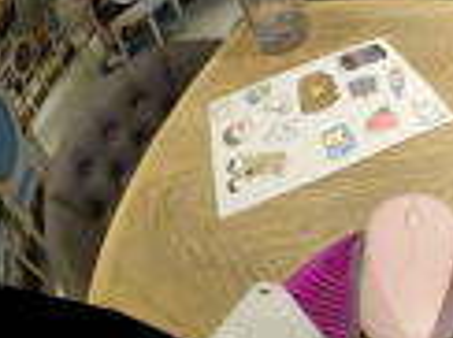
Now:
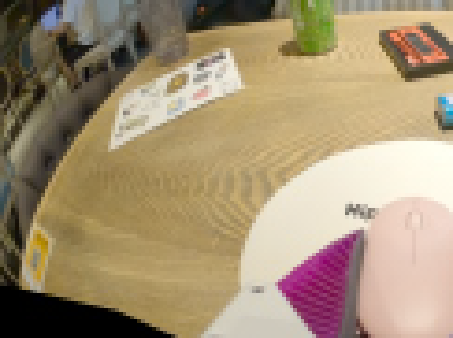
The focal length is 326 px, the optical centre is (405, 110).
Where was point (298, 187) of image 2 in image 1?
out of view
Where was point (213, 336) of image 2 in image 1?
on the gripper
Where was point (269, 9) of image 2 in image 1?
out of view
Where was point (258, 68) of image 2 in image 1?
out of view
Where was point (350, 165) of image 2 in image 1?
out of view
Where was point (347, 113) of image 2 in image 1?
out of view
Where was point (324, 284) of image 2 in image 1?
on the gripper
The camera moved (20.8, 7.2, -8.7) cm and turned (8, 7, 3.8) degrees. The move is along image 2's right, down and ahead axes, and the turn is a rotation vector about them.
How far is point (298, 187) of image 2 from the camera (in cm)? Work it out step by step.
In image 1: out of view, so can't triangulate
Estimated depth ≈ 23.9 cm
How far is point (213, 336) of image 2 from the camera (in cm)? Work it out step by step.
In image 1: it moves with the camera, so can't triangulate
Estimated depth ≈ 6.0 cm
